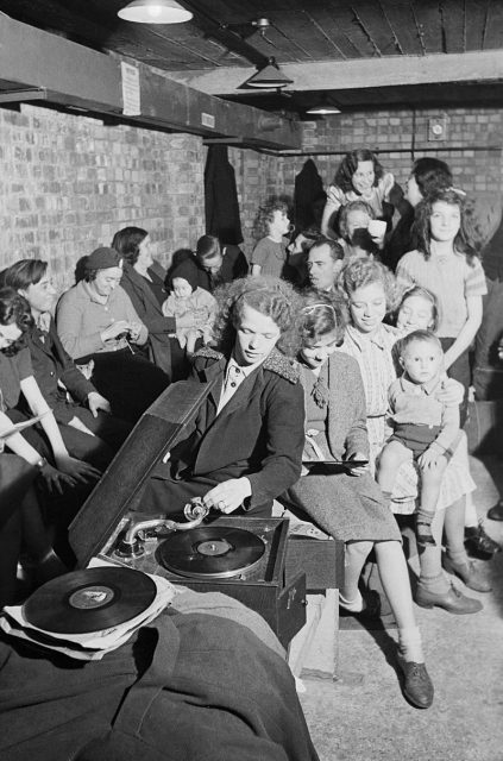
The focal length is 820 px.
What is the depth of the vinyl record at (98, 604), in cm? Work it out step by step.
Opposite edges: (23, 611), (156, 590)
Real size ≈ 31.9 cm
Apparent size = √((156 − 23)² + (611 − 590)²) = 135 px
Distance from the camera = focal length × real size / apparent size = 820 × 31.9 / 135 = 193.8 cm
